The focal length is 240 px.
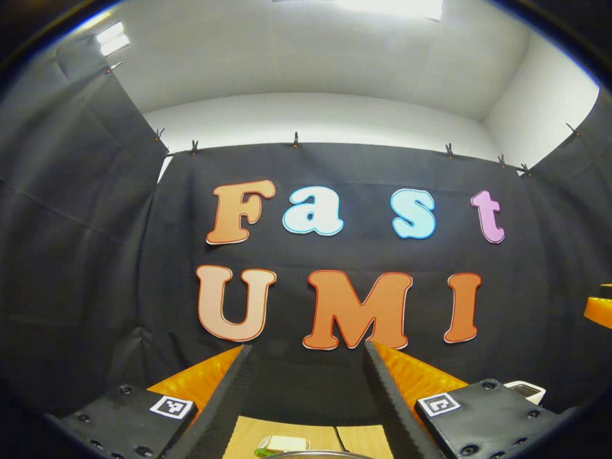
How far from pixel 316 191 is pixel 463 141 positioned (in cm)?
230.3

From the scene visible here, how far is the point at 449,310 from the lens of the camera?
0.66m

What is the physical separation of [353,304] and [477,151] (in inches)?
100.88

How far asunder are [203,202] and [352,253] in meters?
0.68

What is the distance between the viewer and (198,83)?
82.83 inches

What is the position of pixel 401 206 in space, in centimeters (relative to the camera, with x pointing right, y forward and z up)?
(38.5, 88.7, 11.0)

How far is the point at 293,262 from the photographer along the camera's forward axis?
0.80 meters

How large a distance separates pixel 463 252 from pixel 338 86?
2586 mm

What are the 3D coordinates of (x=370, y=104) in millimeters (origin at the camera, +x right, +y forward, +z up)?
(760, 2317, 1675)

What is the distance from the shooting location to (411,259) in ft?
2.52

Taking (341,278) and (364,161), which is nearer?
(341,278)

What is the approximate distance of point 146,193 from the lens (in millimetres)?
938

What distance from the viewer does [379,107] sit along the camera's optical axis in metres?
2.29

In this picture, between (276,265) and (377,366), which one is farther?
(276,265)

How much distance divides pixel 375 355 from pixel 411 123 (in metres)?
2.77

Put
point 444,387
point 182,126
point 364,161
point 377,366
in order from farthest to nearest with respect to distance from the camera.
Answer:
1. point 182,126
2. point 364,161
3. point 377,366
4. point 444,387

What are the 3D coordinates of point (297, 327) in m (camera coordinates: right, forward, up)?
(-0.027, 0.714, -0.368)

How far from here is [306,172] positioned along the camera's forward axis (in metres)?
1.01

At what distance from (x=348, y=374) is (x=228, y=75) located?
315.5cm

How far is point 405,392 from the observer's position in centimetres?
7.3

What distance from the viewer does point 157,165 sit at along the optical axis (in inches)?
41.61

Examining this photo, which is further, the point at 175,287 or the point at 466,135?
the point at 466,135

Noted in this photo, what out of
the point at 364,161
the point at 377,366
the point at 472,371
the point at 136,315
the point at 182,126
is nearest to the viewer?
the point at 377,366
